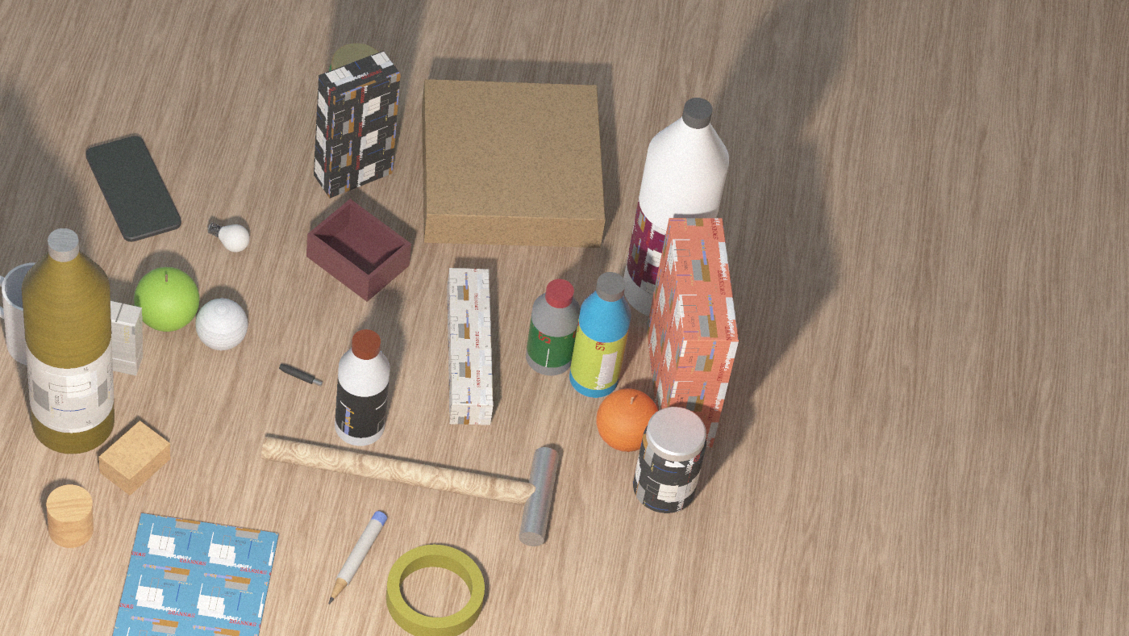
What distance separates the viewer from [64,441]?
3.15 m

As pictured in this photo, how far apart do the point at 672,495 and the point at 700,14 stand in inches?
28.88

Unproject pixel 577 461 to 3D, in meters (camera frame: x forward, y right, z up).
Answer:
(3.228, 0.014, -0.155)

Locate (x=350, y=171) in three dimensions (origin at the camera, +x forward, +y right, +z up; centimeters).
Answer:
(339.2, -24.3, 16.6)

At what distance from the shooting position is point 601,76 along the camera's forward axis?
356.4 cm

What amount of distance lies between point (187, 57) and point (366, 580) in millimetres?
746

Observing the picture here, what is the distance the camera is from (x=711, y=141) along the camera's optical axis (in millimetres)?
3158

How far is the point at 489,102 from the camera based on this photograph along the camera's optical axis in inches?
135.90

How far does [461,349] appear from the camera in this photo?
10.673 feet

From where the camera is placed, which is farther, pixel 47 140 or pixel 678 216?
pixel 47 140

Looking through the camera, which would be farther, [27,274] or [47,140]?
[47,140]

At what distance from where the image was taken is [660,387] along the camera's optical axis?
10.635ft

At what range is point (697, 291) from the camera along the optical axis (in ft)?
10.27

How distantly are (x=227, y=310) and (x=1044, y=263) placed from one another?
0.95m

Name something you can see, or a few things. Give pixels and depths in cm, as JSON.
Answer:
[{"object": "ball", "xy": [221, 324], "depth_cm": 322.6}]

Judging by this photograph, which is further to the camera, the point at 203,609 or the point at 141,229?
the point at 141,229

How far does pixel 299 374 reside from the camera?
3250mm

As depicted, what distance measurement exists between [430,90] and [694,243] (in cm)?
44.8
